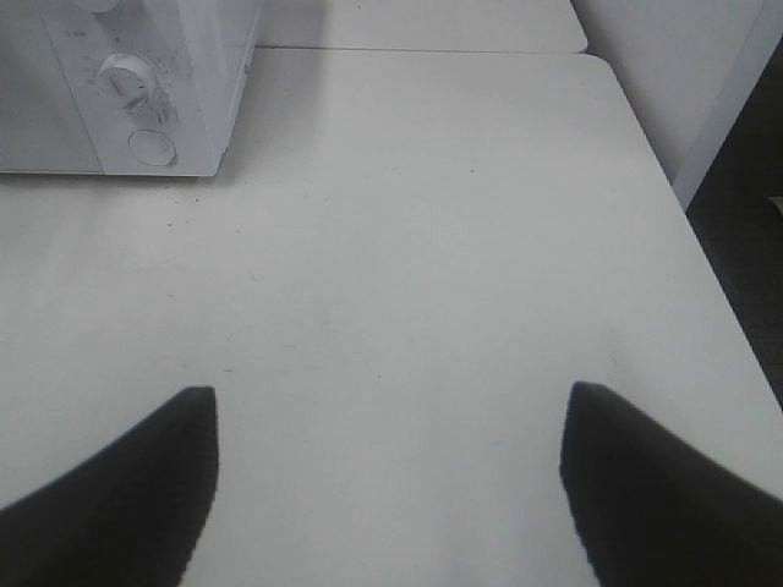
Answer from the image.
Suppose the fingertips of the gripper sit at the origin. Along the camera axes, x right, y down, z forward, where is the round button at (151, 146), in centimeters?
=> -19.1, -12.9, 36.8
